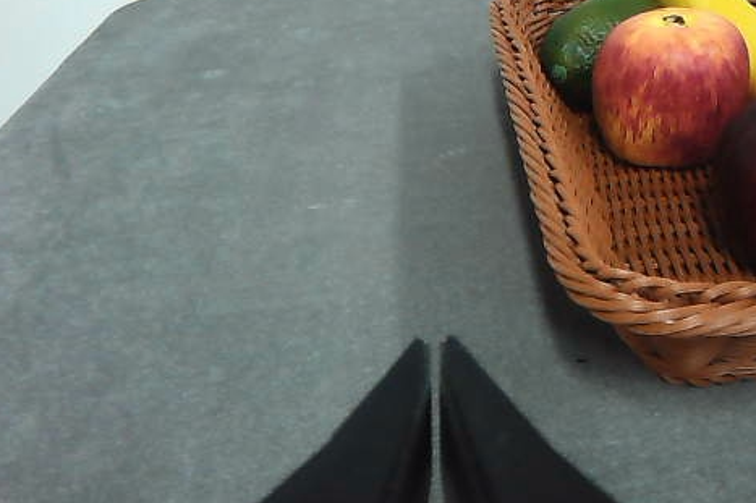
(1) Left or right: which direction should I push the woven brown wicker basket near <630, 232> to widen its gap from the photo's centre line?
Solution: right
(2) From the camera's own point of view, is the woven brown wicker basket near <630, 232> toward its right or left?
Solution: right
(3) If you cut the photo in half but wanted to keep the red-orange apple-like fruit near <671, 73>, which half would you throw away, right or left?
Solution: left
